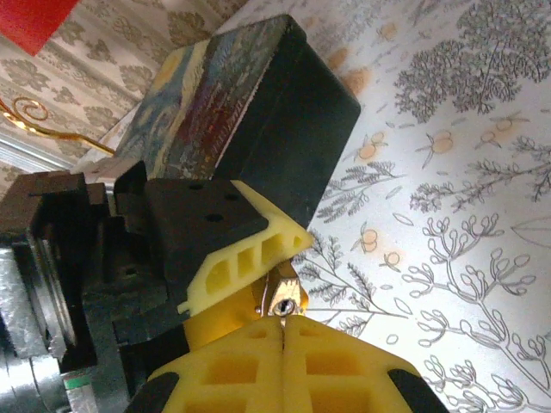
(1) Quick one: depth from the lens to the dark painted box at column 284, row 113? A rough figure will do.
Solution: 19 cm.
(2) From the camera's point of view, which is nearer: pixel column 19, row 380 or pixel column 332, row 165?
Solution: The nearer one is pixel column 19, row 380.
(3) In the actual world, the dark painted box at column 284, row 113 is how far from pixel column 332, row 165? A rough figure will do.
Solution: It's about 6 cm.
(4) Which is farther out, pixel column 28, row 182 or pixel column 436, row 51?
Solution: Probably pixel column 436, row 51.
